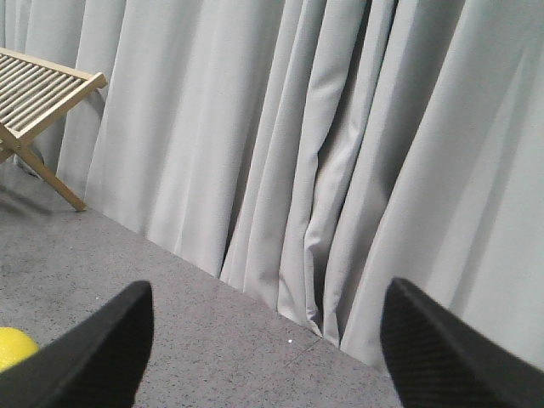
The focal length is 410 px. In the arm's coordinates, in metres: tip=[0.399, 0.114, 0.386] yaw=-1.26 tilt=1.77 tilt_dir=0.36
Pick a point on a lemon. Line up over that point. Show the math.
Lemon: pixel (18, 346)
Where the gripper would land: below the image
Gap right in the image ≈ -0.172 m
Gap up in the image ≈ 0.196 m
Image right, in the arm's axes = (cos(yaw), sin(yaw)) = (cos(-1.26), sin(-1.26)) = (0.306, -0.952)
Image up, in the arm's axes = (-sin(yaw), cos(yaw)) = (0.952, 0.306)
Move = gap right × image right + gap up × image up = -0.172 × (0.306, -0.952) + 0.196 × (0.952, 0.306) = (0.134, 0.224) m
Target = tip + move = (0.399, 0.114) + (0.134, 0.224) = (0.533, 0.338) m
Distance to move = √(0.134² + 0.224²) = 0.261 m
Lined up already (within 0.02 m)? 0.261 ≥ 0.02, so no
